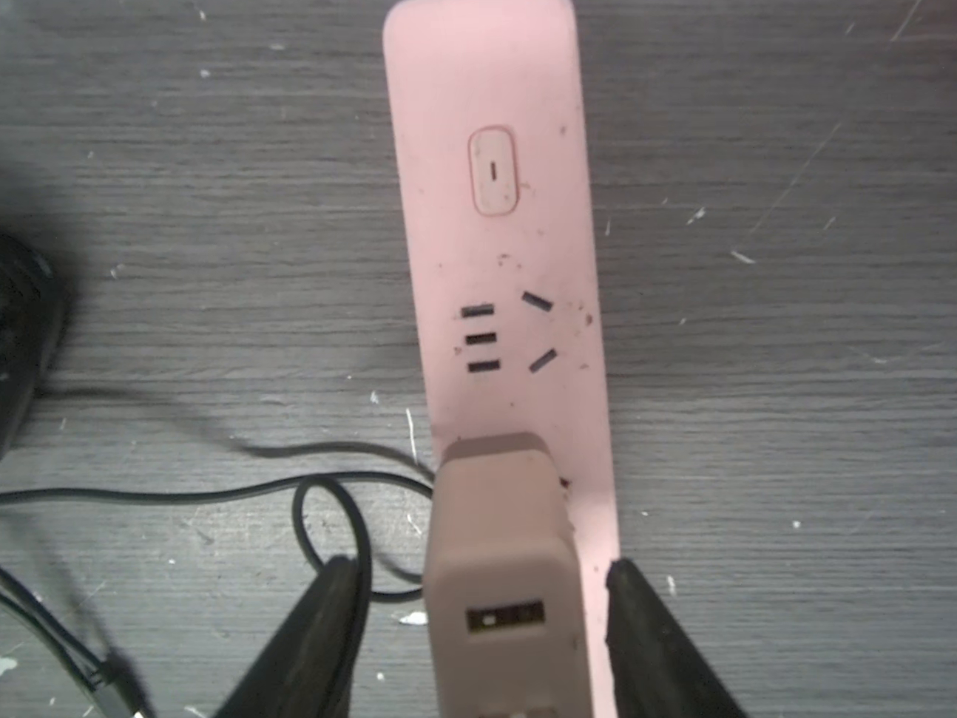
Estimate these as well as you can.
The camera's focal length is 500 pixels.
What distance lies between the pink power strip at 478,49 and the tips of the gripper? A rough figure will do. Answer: 10 centimetres.
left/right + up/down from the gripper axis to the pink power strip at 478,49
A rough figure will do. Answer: Left by 1 centimetre, then up by 8 centimetres.
